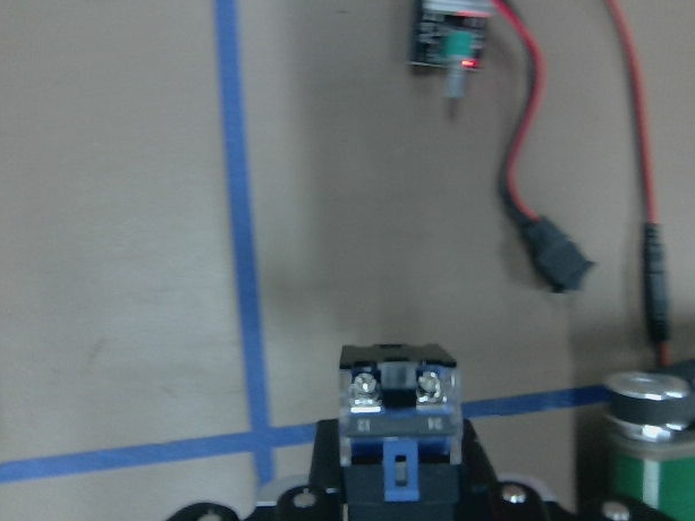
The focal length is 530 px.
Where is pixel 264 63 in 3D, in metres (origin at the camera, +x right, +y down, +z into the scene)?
(-0.037, -0.087, 0.234)

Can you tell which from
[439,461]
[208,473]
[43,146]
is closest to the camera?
[439,461]

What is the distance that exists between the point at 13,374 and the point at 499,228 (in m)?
0.232

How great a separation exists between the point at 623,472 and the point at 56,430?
243 millimetres

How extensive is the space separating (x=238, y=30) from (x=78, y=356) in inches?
6.35

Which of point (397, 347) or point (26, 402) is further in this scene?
point (26, 402)

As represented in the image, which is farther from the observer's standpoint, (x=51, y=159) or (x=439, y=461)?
(x=51, y=159)

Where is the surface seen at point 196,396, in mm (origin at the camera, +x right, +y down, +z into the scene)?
(-70, 63, 244)

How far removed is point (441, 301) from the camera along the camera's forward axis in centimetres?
25.6

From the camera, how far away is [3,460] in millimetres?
235

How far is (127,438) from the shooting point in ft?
0.794

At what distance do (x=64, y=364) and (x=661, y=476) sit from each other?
0.826 ft

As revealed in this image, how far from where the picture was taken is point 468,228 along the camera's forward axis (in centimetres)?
25.4

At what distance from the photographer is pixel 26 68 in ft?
0.727

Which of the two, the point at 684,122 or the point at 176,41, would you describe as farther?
the point at 684,122

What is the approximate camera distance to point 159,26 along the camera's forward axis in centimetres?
22.7

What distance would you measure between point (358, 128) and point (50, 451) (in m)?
0.203

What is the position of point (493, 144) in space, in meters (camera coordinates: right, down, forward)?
(0.070, -0.056, 0.251)

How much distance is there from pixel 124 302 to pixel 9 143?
8.2cm

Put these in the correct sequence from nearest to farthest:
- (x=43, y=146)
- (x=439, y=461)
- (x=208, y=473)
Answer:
(x=439, y=461)
(x=43, y=146)
(x=208, y=473)

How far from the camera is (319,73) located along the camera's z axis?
23.8cm

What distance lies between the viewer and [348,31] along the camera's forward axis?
0.238m

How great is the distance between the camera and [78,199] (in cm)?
22.9
